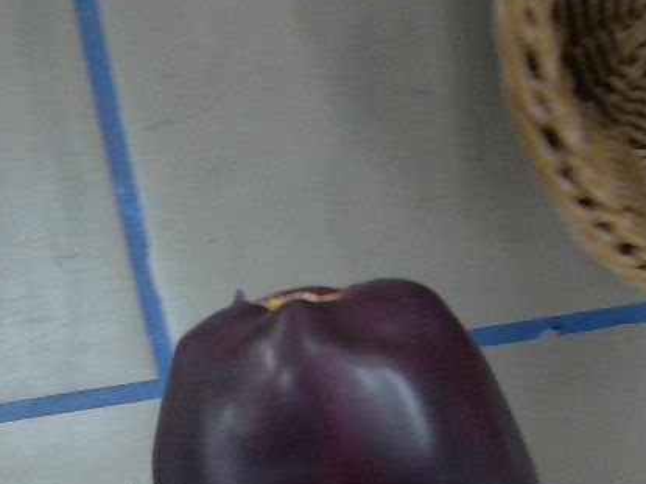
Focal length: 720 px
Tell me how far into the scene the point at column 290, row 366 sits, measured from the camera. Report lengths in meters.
0.14 metres.
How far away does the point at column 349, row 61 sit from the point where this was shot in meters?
0.29 metres.
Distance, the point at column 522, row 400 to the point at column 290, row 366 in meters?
0.23 metres.
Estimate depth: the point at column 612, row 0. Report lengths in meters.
0.29 metres.
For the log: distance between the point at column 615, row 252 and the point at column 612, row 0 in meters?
0.10 metres.
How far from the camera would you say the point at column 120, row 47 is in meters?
0.29 metres.
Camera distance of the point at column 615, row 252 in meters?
0.26 metres.
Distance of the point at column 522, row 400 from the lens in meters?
0.34 metres.
